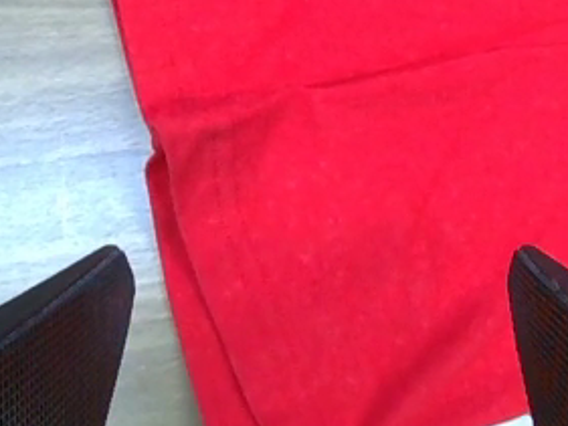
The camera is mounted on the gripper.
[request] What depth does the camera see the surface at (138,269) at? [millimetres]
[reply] approx. 270 mm
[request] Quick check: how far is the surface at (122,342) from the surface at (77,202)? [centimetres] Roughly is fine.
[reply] approx. 13 cm
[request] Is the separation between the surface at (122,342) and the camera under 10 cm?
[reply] no
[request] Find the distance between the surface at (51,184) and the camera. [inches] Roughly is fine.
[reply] approx. 11 in
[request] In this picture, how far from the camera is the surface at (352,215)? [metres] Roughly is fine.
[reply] approx. 0.27 m
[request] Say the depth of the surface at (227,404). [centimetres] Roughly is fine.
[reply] approx. 26 cm
